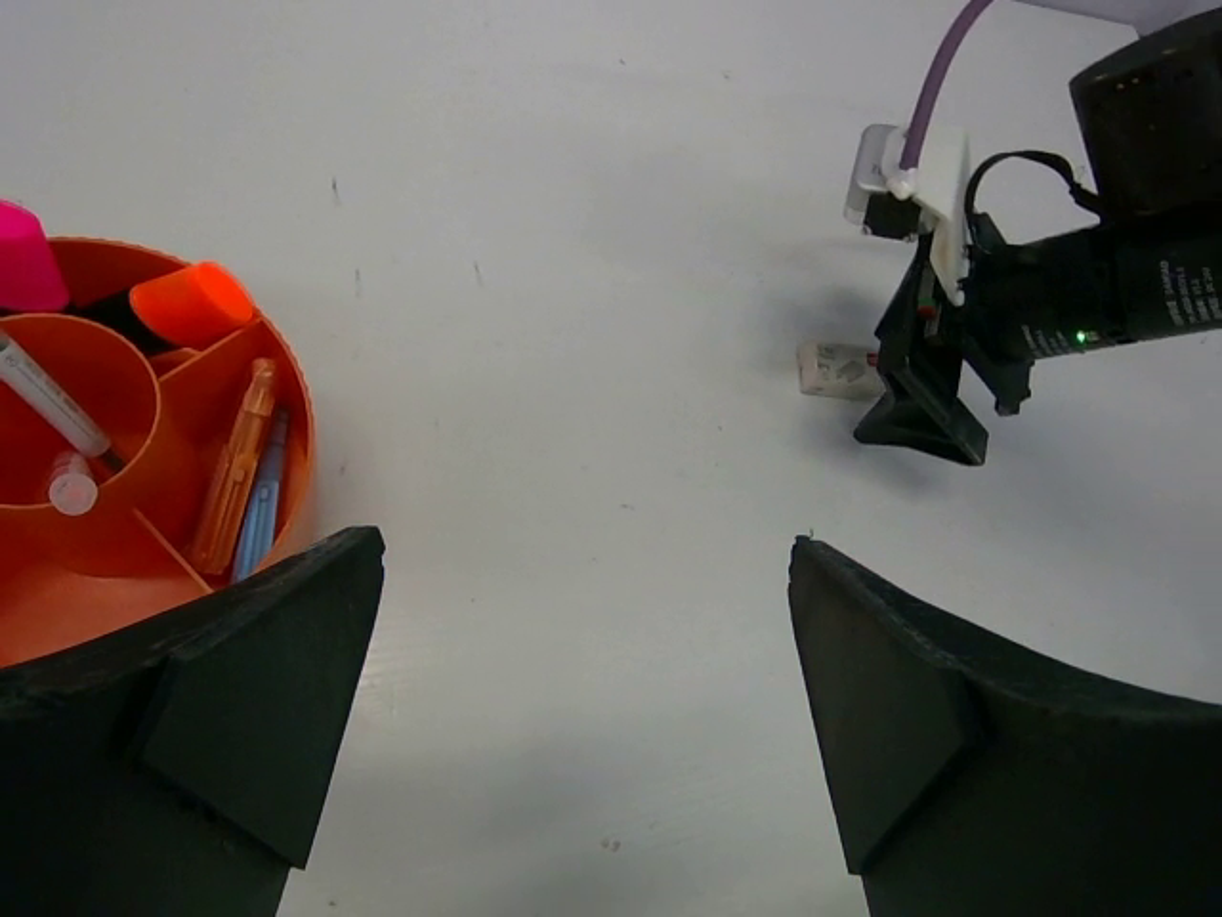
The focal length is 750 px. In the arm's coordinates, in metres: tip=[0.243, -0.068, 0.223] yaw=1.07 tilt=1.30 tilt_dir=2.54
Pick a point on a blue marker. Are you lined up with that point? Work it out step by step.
Blue marker: at (256, 535)
Spot straight below the gripper: (441, 675)
Offset right in the picture ≈ -0.078 m
Offset up in the picture ≈ 0.039 m
Picture right, in the arm's axes = (cos(yaw), sin(yaw)) = (cos(1.07), sin(1.07)) = (0.480, 0.877)
Picture up, in the arm's axes = (-sin(yaw), cos(yaw)) = (-0.877, 0.480)
Move = offset right * picture right + offset up * picture up = -0.078 * (0.480, 0.877) + 0.039 * (-0.877, 0.480) = (-0.072, -0.050) m
Goal = tip + move = (0.243, -0.068) + (-0.072, -0.050) = (0.171, -0.118) m
Length of the move = sqrt((-0.072)^2 + (-0.050)^2) = 0.088 m
Lined up (within 0.02 m)? 0.088 >= 0.02, so no
